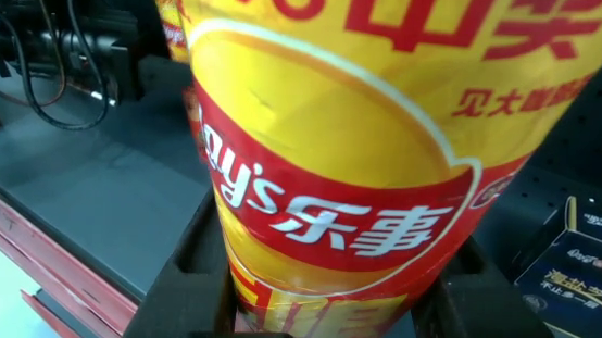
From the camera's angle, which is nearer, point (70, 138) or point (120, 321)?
point (120, 321)

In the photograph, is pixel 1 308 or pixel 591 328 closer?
pixel 591 328

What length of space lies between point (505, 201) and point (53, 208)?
484 mm

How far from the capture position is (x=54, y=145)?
45.9 centimetres

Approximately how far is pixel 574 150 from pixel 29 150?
1.998ft

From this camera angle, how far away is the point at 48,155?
1.450 feet

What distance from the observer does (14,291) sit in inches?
45.45

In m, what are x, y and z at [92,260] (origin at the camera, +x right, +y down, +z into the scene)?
(-0.195, 0.086, 0.327)

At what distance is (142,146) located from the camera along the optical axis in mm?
462

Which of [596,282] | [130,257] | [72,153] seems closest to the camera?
[596,282]

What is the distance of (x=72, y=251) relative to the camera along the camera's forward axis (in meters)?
0.335

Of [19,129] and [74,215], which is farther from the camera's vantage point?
[19,129]

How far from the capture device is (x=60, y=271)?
34.3 cm

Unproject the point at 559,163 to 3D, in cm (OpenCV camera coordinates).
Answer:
(24.8, -0.5, 34.5)

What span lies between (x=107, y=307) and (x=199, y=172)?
17.3 centimetres

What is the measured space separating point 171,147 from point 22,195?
0.169 meters

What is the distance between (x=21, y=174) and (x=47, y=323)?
3.235ft

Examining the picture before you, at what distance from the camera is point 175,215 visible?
372mm

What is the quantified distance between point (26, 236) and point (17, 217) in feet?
0.068

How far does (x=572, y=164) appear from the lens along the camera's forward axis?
338 millimetres

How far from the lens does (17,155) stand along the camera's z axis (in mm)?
439

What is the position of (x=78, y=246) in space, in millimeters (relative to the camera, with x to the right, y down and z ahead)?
(-215, 75, 338)

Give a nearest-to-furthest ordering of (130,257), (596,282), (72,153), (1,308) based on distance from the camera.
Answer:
(596,282) → (130,257) → (72,153) → (1,308)
